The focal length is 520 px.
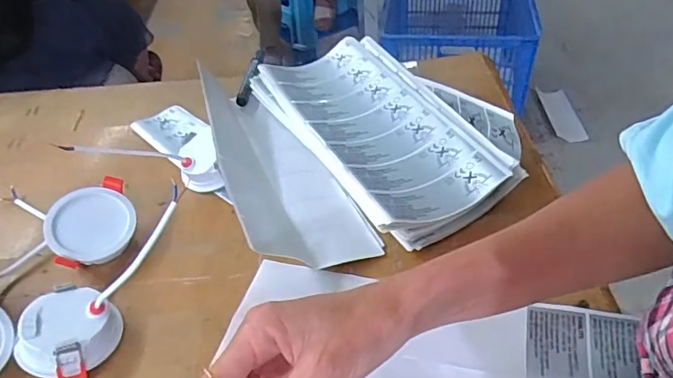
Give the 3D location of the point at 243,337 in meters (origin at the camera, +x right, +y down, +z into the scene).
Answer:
(-0.048, 0.076, 0.269)

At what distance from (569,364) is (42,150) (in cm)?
56.4

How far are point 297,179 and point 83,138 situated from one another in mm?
275

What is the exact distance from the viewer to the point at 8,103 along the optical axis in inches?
26.17

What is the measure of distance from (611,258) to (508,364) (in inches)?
3.88

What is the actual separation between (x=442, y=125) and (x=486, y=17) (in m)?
1.937

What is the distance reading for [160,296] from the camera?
42.8 centimetres

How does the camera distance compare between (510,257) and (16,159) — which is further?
(16,159)

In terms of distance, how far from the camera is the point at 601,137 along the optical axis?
1.882 metres

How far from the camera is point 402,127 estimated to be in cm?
53.2

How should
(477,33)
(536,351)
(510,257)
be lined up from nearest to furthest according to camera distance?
(510,257), (536,351), (477,33)

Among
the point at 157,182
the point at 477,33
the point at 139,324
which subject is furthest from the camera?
the point at 477,33

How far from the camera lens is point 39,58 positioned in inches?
44.67

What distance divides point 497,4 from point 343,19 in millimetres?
664

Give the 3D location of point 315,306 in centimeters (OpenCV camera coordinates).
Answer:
(-1.1, 6.3, 28.2)

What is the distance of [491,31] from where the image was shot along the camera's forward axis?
7.372 feet

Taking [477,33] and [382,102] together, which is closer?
[382,102]

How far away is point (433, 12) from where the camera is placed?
2297mm

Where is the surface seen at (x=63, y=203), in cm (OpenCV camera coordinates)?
(-23.9, 1.3, 45.7)

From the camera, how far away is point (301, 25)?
2.264 metres

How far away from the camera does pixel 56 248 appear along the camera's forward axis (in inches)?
17.26

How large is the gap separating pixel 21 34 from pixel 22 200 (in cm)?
74.1

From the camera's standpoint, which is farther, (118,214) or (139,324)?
(118,214)
